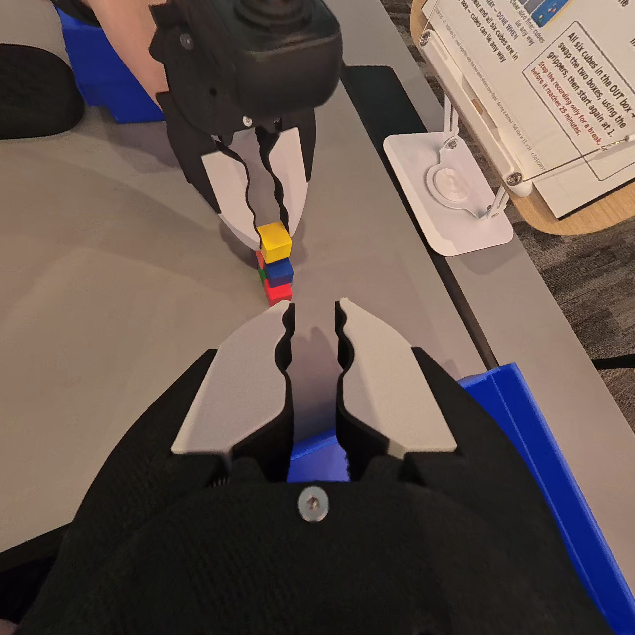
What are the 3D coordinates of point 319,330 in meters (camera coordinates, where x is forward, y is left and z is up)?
(0.316, -0.003, -0.016)

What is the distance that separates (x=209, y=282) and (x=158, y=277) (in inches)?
2.12

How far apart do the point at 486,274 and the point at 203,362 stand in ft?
1.41

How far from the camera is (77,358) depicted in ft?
0.84

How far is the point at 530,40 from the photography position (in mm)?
240

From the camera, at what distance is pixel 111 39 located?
15.9 centimetres

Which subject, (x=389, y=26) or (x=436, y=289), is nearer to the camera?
(x=436, y=289)

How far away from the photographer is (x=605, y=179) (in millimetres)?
221

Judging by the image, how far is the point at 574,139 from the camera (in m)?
0.23

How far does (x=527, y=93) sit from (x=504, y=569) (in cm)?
36.2

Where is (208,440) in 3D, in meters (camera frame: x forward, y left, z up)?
(0.065, 0.027, -0.030)

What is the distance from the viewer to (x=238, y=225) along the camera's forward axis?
215mm

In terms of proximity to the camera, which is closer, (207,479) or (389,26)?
(207,479)

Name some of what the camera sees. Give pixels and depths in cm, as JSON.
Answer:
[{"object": "red cube", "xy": [279, 292], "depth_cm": 29.1}, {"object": "blue box", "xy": [536, 446], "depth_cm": 23.5}, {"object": "blue cube", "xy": [279, 270], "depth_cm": 27.2}, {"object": "grey table", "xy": [103, 275], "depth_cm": 28.3}]

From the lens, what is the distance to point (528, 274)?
414mm

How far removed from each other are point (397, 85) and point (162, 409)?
63.4cm

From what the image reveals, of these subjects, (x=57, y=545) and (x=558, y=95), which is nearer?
(x=57, y=545)

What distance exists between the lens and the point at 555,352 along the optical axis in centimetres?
38.0
